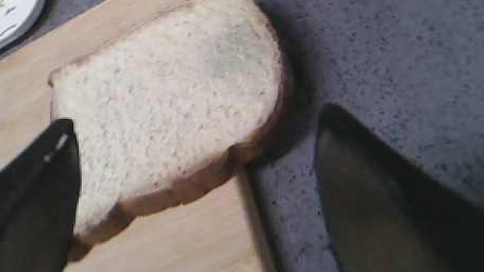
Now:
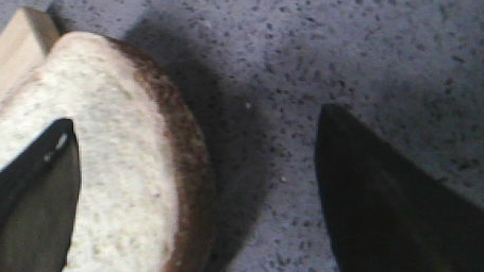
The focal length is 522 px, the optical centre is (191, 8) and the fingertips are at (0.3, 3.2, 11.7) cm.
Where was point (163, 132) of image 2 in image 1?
[278, 60]
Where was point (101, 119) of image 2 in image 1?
[234, 42]
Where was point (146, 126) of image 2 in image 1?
[266, 54]
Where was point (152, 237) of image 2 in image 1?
[252, 113]
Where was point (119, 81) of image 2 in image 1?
[254, 25]
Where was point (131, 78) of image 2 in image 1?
[263, 25]
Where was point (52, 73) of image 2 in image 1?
[204, 7]
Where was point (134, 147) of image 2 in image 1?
[254, 63]
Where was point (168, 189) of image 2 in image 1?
[271, 91]
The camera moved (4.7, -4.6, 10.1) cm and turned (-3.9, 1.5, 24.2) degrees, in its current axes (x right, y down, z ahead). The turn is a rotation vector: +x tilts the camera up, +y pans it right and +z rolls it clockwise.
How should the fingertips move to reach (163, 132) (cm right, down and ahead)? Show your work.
Match in image 1: (278, 60)
Lens distortion: small
Corrected for the turn = (278, 60) rotated by (3.9, -1.5, -24.2) degrees = (270, -12)
Parallax in y = -12 - 132 = -144 px
Pixels from centre = -12 - 8 = -20 px
Depth = (focal length * move down - pixels from centre * move ahead) / parallax = (522 * (-4.6) - (-20) * 10.1) / (-144) = (-2401.2 - (-202)) / (-144) = -2199.2 / (-144) = 15.3 cm
Right of the camera = (x - centre x) * depth / focal length = (163 - 191) * 15.3 / 522 = -0.8 cm
Down from the camera = (y - centre y) * depth / focal length = (132 - 8) * 15.3 / 522 = 3.6 cm
Offset = (right, down, depth) - fingertips = (-0.8, 3.6, 15.3) - (0.3, 3.2, 11.7) = (-1.1, 0.4, 3.6) cm
Between the fingers? no
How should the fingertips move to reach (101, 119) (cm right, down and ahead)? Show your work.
Match in image 1: (234, 42)
Lens distortion: small
Corrected for the turn = (234, 42) rotated by (3.9, -1.5, -24.2) degrees = (223, -10)
Parallax in y = -10 - 119 = -129 px
Pixels from centre = -10 - 8 = -18 px
Depth = (focal length * move down - pixels from centre * move ahead) / parallax = (522 * (-4.6) - (-18) * 10.1) / (-129) = (-2401.2 - (-181.8)) / (-129) = -2219.4 / (-129) = 17.2 cm
Right of the camera = (x - centre x) * depth / focal length = (101 - 191) * 17.2 / 522 = -3.0 cm
Down from the camera = (y - centre y) * depth / focal length = (119 - 8) * 17.2 / 522 = 3.7 cm
Offset = (right, down, depth) - fingertips = (-3.0, 3.7, 17.2) - (0.3, 3.2, 11.7) = (-3.3, 0.5, 5.5) cm
Between the fingers? no
